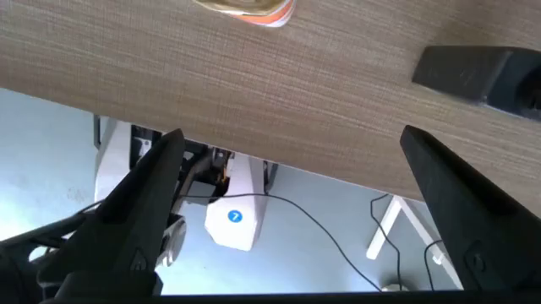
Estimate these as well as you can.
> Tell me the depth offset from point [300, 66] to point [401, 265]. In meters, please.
0.97 m
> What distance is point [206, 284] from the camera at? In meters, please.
1.34 m
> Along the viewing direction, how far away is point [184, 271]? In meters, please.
1.32 m
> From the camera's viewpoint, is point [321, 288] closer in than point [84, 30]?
no
